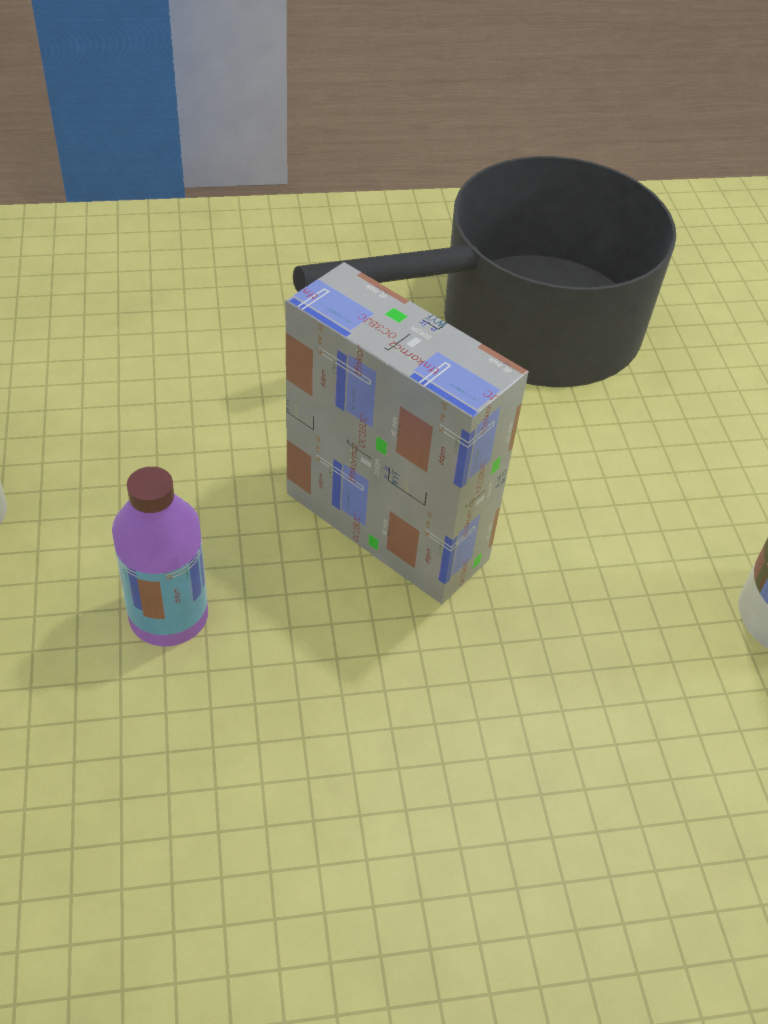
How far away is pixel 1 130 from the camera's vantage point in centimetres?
251.9

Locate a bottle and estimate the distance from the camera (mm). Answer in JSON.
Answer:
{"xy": [160, 560], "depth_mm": 773}

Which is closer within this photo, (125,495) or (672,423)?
(125,495)

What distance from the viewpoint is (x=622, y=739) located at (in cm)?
82.1

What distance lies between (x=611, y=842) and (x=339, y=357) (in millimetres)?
375

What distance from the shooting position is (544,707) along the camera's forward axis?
0.834 metres

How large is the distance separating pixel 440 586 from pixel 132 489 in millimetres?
250

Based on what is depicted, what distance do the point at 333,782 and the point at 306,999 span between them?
144 mm

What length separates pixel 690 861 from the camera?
2.507 feet

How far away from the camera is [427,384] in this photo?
751mm

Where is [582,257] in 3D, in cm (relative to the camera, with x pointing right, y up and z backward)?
(20.0, 25.7, -116.5)

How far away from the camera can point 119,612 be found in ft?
2.843

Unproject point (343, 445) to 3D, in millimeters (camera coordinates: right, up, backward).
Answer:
(-30, 49, -853)

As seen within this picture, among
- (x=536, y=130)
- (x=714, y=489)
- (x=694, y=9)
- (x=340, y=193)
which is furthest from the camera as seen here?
(x=694, y=9)

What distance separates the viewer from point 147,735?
2.628ft

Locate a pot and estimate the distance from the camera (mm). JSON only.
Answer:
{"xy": [549, 244], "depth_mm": 1166}

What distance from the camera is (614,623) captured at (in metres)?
0.887

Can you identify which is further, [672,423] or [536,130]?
[536,130]

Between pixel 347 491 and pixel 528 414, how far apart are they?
22.5cm
